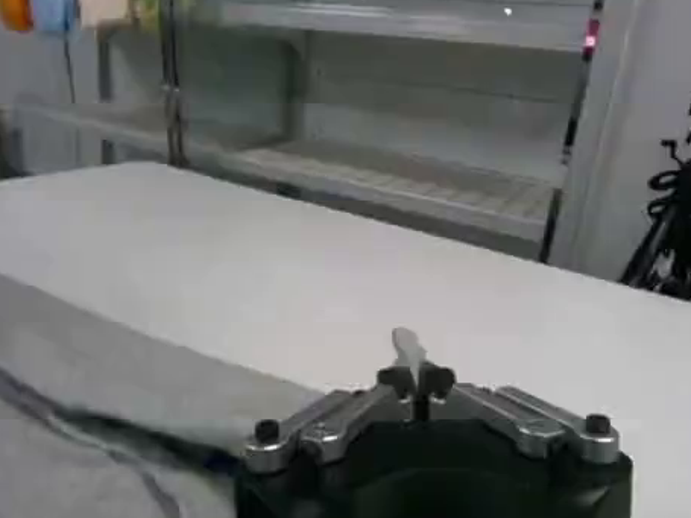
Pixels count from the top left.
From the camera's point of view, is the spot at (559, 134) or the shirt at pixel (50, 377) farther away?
the spot at (559, 134)
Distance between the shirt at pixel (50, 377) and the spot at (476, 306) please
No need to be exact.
0.37 m
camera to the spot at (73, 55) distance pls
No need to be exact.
2.26 m
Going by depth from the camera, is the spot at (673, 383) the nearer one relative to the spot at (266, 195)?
yes
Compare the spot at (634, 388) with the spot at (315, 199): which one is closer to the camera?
the spot at (634, 388)
